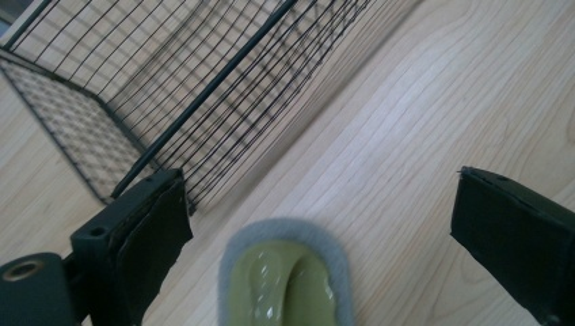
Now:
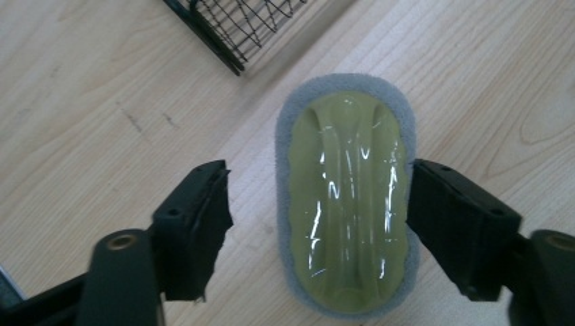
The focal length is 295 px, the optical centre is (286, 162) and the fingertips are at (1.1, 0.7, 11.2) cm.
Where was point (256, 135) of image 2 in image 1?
[208, 271]
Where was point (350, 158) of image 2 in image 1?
[261, 319]
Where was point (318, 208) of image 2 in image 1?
out of view
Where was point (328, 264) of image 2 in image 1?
out of view
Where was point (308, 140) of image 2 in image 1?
[240, 290]
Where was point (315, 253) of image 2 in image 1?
out of view
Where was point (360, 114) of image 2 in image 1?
[277, 272]
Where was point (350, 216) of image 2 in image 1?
out of view
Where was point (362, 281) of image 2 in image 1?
out of view
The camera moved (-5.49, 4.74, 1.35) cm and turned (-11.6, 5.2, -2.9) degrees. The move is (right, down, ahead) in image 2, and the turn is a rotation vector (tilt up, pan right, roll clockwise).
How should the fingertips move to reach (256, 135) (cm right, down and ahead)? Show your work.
Same point in image 1: (208, 271)
Lens distortion: small
Corrected for the turn = (208, 271) rotated by (11.6, -5.2, 2.9) degrees = (179, 205)
Parallax in x = 179 − 256 = -77 px
Pixels from centre = 179 − 286 = -107 px
Depth = (focal length × move right − pixels from centre × move ahead) / parallax = (295 × (-5.49) − (-107) × 1.35) / (-77) = (-1619.55 − (-144.45)) / (-77) = -1475.1 / (-77) = 19.2 cm
Right of the camera = (x − centre x) × depth / focal length = (256 − 286) × 19.2 / 295 = -2.0 cm
Down from the camera = (y − centre y) × depth / focal length = (135 − 162) × 19.2 / 295 = -1.8 cm
Offset = (right, down, depth) − fingertips = (-2.0, -1.8, 19.2) − (1.1, 0.7, 11.2) = (-3.1, -2.5, 8.0) cm
Is that point where the fingertips would close? no
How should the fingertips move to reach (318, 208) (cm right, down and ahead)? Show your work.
Same point in image 1: out of view, so can't triangulate
Depth ≈ 15.1 cm
Right of the camera = (x − centre x) × depth / focal length = (318 − 286) × 15.1 / 295 = 1.6 cm
Down from the camera = (y − centre y) × depth / focal length = (208 − 162) × 15.1 / 295 = 2.4 cm
Offset = (right, down, depth) − fingertips = (1.6, 2.4, 15.1) − (1.1, 0.7, 11.2) = (0.5, 1.7, 3.9) cm
Is that point where the fingertips would close? no
